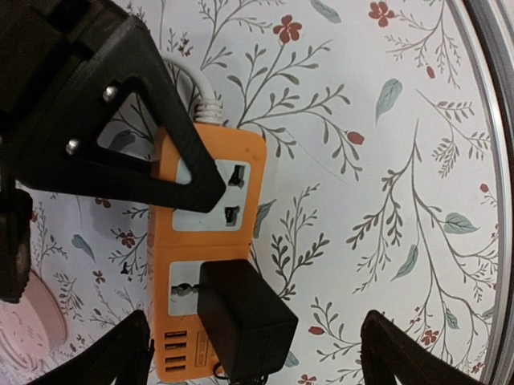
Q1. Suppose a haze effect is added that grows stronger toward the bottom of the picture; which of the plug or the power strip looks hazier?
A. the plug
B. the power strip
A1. A. the plug

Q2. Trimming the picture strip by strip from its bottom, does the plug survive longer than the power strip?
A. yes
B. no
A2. B. no

